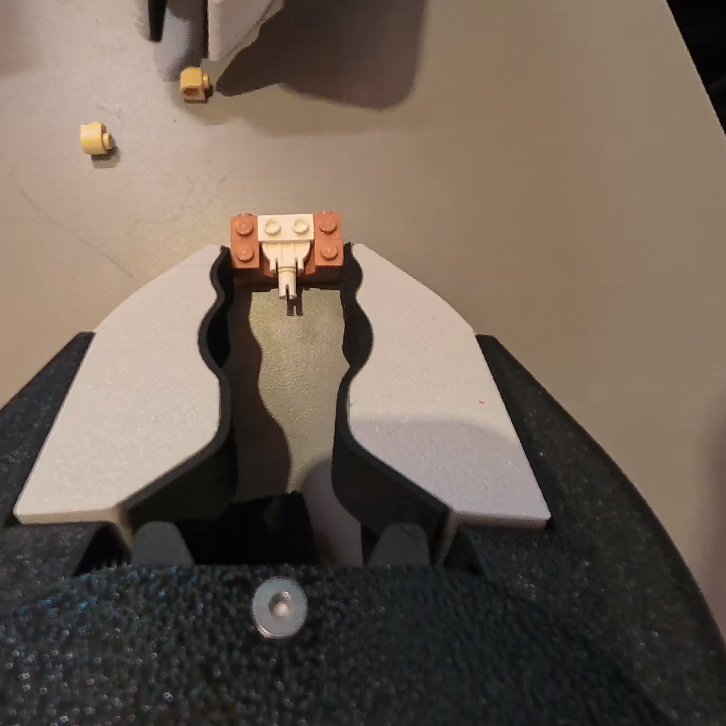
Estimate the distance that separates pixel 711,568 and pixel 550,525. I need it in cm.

11.4 centimeters

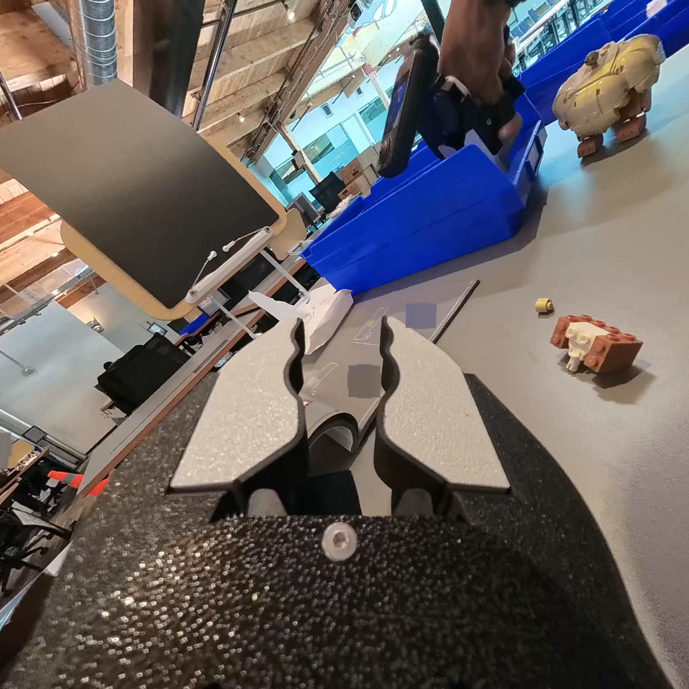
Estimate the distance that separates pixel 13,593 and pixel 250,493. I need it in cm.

502.2 centimeters

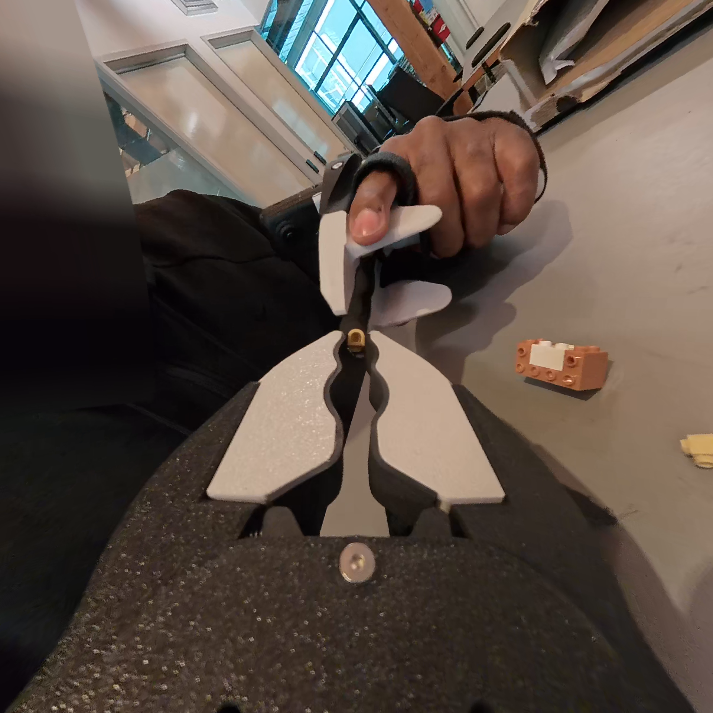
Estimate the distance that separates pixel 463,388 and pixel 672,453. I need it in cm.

7.8 centimeters

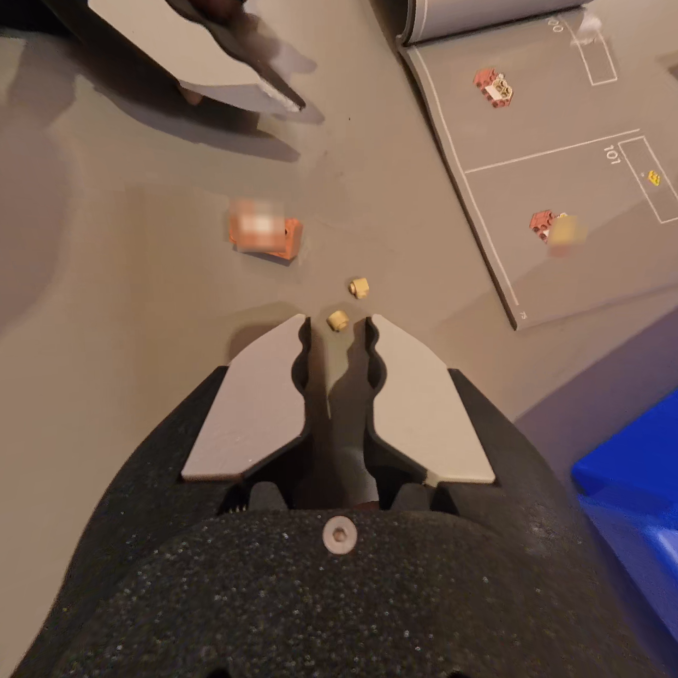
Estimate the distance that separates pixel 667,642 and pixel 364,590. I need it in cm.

18.7 centimeters

